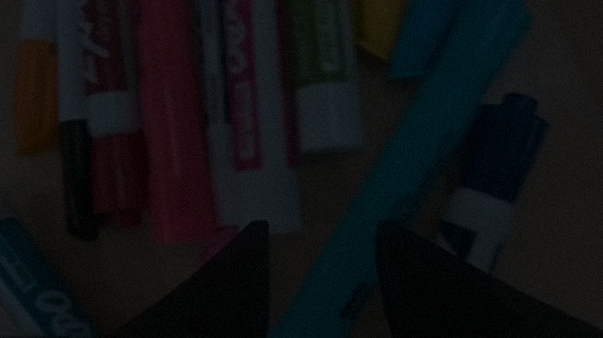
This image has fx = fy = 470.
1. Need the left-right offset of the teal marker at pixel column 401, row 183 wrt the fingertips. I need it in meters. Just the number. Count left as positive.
-0.021
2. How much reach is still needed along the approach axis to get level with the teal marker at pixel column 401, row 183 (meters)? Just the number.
0.017
